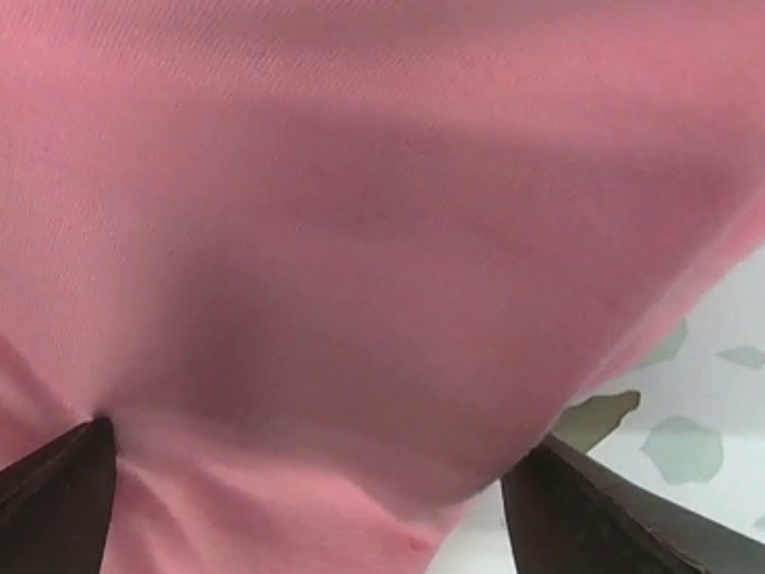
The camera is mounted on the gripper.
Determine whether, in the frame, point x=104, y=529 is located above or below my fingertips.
Below

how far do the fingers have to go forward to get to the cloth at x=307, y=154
7 millimeters

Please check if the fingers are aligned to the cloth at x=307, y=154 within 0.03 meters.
No

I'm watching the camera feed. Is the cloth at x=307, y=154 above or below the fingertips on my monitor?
Above

